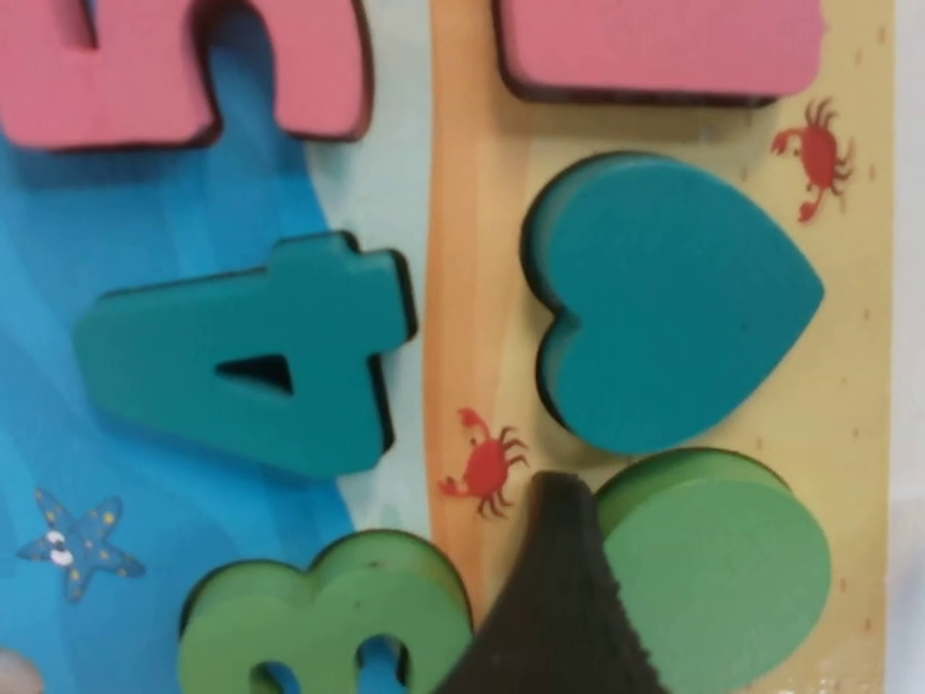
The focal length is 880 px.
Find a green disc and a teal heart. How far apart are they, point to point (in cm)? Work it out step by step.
Green disc: pixel (723, 580), depth ≈ 12.3 cm
Teal heart: pixel (665, 304), depth ≈ 10.9 cm
Offset across the image ≈ 3.9 cm
Depth offset = 12.3 - 10.9 = 1.4 cm
Distance = √(offset across the image² + depth offset²) = √(3.9² + 1.4²) = 4.1 cm
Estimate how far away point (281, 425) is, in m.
0.109
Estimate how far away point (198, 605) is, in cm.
12.1
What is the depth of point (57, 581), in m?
0.122
